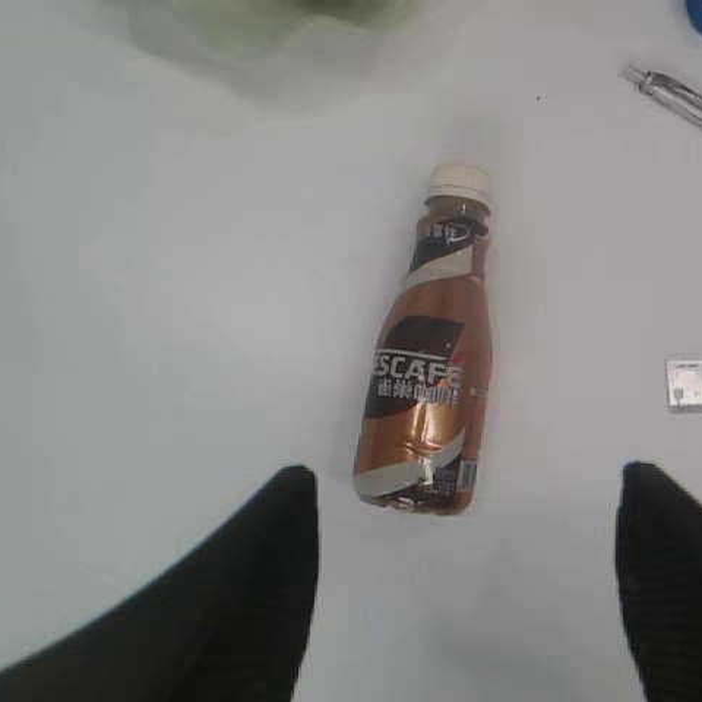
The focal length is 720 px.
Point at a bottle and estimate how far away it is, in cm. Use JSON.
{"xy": [432, 364], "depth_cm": 31.8}
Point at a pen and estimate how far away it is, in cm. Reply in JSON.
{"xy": [660, 87], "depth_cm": 39.0}
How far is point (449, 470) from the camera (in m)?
0.316
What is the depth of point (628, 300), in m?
0.386
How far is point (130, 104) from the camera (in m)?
0.376
